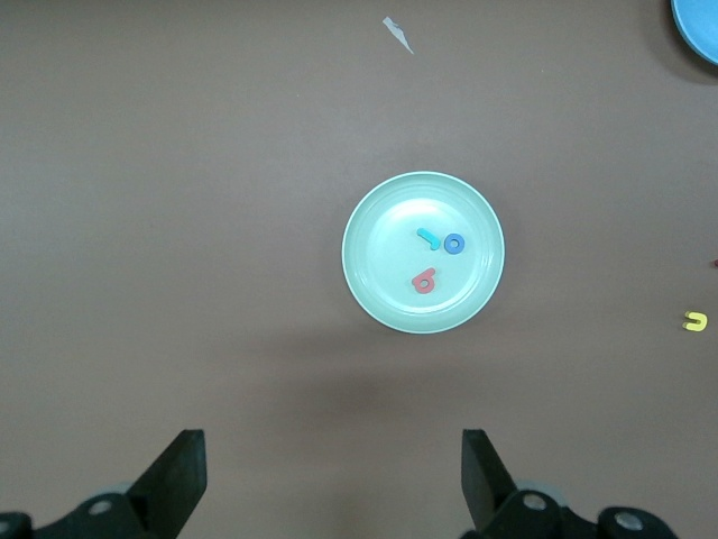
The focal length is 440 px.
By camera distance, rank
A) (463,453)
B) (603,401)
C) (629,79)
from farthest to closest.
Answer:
(603,401) → (629,79) → (463,453)

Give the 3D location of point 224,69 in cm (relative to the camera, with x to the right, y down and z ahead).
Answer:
(-17.0, -25.4, 53.5)

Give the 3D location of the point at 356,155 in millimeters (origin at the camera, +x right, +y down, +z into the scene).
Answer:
(-8, -148, 542)

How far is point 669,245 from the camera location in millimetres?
542

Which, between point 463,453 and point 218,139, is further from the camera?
point 218,139

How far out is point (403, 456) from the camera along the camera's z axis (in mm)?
581

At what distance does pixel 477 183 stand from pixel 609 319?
0.802ft

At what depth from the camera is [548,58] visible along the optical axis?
1.714ft

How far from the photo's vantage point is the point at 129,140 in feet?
1.80

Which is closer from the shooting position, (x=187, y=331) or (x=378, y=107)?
(x=378, y=107)

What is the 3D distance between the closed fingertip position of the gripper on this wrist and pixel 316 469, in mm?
472

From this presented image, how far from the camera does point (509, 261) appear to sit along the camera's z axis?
55.0 cm

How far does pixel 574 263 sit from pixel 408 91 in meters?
0.30

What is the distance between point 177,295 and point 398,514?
1.376 ft

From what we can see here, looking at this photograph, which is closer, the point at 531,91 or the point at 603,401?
the point at 531,91

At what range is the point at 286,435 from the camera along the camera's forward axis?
0.58 meters

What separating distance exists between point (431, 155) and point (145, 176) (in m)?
0.36

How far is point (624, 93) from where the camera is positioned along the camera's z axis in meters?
0.52

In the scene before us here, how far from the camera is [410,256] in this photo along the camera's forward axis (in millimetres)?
546

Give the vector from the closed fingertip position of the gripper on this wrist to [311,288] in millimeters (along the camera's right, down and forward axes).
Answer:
(-56, -45, 397)

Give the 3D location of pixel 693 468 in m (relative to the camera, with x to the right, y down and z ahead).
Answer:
(0.439, 0.257, 0.571)

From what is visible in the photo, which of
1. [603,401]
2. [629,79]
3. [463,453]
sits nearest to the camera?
[463,453]

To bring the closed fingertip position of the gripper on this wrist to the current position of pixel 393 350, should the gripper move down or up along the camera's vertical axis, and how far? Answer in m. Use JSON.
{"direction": "down", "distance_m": 0.037}

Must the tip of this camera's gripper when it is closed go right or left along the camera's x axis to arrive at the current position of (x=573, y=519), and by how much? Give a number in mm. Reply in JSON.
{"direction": "right", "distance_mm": 62}

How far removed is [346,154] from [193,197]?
0.20 metres

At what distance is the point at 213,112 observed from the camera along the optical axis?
1.775 ft

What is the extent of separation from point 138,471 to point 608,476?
639 millimetres
